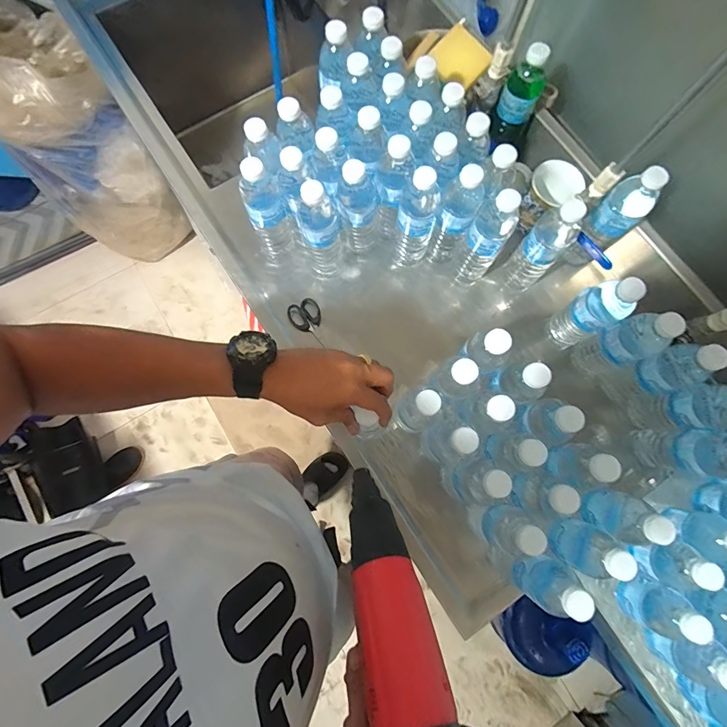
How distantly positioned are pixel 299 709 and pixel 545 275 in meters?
0.705

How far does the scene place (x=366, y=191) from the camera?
593 mm

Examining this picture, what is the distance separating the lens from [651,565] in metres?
0.523

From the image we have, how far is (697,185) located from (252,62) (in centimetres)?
127.4

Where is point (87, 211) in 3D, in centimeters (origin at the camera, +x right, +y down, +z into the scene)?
(-90.0, -49.7, 125.8)

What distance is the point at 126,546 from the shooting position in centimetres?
24.7

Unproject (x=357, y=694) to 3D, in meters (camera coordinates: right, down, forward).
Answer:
(-0.005, 0.308, 0.359)

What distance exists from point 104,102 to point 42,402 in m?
0.999

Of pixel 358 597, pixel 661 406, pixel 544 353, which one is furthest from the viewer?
pixel 544 353

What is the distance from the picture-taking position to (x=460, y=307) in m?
0.735

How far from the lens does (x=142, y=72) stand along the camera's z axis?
103.2 centimetres

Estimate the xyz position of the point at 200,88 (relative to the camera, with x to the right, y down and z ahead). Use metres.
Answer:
(-0.507, -0.854, 1.198)

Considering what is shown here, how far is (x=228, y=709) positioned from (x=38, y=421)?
4.876 ft

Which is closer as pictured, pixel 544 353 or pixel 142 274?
pixel 544 353

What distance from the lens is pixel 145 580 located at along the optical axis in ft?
0.793

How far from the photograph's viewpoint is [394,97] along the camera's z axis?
592 mm

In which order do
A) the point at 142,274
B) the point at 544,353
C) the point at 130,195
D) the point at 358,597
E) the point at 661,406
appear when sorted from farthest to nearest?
the point at 142,274, the point at 130,195, the point at 544,353, the point at 661,406, the point at 358,597

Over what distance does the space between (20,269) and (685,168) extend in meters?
2.022

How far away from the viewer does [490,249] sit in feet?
1.932

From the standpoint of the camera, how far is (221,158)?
112.3 cm

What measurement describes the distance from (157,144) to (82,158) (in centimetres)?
20.6

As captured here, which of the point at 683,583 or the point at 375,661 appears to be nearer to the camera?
the point at 375,661

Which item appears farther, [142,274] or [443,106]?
[142,274]
